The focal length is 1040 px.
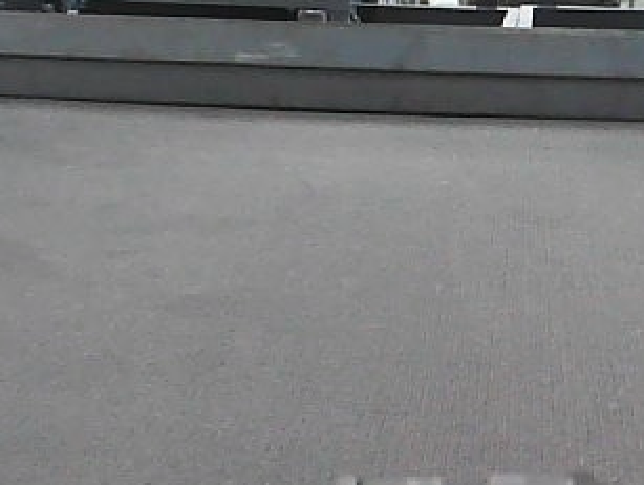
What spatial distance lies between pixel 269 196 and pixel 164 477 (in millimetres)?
357

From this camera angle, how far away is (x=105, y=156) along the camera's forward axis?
838mm

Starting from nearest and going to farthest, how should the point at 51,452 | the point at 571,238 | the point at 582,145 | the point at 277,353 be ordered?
the point at 51,452 < the point at 277,353 < the point at 571,238 < the point at 582,145

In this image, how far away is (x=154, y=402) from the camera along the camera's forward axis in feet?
1.504

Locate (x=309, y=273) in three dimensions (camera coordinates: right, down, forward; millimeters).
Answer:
(-7, 18, 594)

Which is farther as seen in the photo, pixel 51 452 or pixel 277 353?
pixel 277 353

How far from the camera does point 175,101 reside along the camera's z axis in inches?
39.38

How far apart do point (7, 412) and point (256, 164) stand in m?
0.384

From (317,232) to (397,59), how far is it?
1.063 feet

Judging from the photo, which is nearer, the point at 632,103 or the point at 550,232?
the point at 550,232

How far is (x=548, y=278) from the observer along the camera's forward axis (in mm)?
577

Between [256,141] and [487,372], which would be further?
[256,141]

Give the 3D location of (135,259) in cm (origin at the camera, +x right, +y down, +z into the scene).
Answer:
(-10.8, 1.0, 62.2)

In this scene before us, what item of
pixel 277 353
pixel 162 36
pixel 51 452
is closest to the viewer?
pixel 51 452

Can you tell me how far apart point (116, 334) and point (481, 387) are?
0.185 metres

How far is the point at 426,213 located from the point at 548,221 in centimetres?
8.2

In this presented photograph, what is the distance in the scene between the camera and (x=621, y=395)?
0.446m

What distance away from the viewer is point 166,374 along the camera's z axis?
48.4 centimetres

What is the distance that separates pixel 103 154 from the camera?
2.771ft

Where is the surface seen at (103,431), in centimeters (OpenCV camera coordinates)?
(-8.8, 7.7, 43.7)

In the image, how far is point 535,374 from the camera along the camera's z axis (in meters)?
0.467

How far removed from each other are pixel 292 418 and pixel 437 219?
0.271 metres

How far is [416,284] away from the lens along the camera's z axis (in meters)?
0.577
